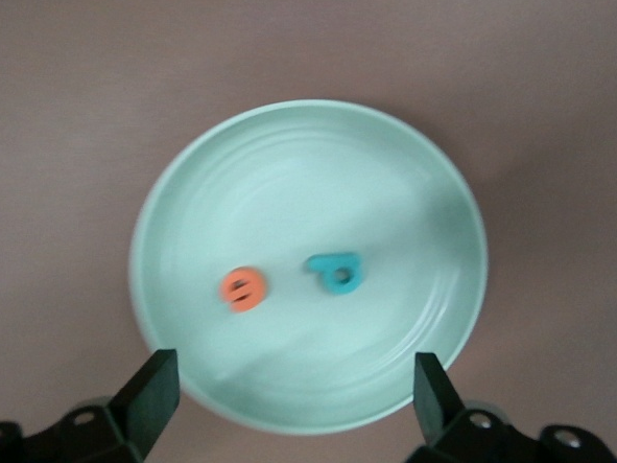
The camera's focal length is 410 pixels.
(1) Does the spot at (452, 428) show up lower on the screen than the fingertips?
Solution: Yes.
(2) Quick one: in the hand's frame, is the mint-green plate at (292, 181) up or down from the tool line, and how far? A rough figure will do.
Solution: Up by 7 cm.
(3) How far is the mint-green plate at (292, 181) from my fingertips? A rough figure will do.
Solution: About 11 cm.
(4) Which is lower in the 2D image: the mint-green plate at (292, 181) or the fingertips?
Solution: The fingertips.
